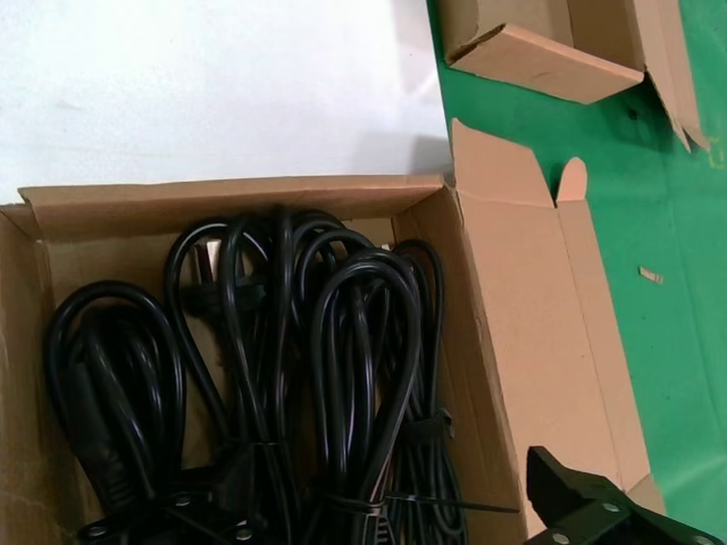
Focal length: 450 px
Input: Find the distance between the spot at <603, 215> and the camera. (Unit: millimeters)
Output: 400 mm
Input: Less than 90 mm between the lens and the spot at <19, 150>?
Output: Nope
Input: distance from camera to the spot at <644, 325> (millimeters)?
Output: 407 mm
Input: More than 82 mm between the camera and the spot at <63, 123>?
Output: Yep
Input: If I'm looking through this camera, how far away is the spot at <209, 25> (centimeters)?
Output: 23.1 cm
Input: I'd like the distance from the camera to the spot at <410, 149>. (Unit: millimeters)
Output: 286 mm
